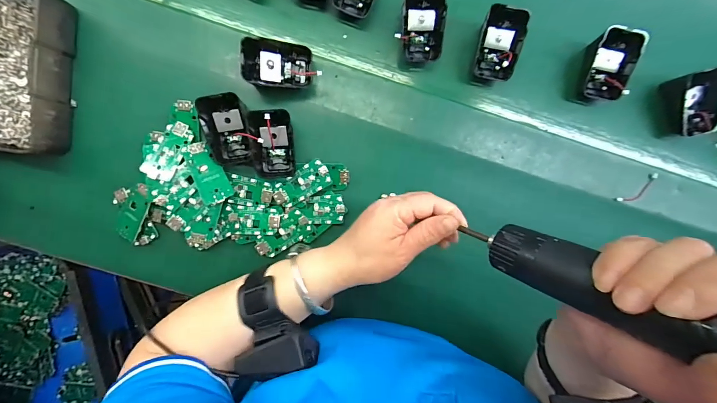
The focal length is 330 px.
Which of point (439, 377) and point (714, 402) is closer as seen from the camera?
point (714, 402)

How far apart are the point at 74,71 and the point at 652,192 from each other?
0.65 metres

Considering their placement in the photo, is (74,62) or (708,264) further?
(74,62)

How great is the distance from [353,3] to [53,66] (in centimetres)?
31.1

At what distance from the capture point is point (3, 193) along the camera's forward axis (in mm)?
358

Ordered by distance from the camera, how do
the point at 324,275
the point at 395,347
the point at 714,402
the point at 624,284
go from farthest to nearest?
the point at 395,347
the point at 324,275
the point at 624,284
the point at 714,402

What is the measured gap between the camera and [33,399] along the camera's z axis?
539mm

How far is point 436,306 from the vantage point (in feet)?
1.25

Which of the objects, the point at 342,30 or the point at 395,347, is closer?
the point at 395,347

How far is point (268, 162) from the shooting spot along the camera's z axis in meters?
0.35

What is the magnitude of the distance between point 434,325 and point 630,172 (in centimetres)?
28.1

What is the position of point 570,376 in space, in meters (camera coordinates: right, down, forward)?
(0.149, 0.122, 0.229)

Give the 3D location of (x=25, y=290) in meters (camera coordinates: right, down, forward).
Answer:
(-0.526, 0.141, 0.517)

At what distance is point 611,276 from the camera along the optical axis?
15.8 centimetres

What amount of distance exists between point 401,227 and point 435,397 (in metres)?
0.14

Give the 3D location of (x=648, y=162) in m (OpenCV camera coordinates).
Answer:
(0.337, -0.045, 0.380)

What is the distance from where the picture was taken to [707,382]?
12.6cm

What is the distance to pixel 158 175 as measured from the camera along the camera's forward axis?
0.34 m

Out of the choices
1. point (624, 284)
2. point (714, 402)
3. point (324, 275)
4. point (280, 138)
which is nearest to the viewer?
point (714, 402)

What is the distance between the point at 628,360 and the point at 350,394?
0.18 meters

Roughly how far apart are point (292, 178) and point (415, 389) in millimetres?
232

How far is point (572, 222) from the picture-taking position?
39.1 centimetres

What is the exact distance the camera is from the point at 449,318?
14.75 inches
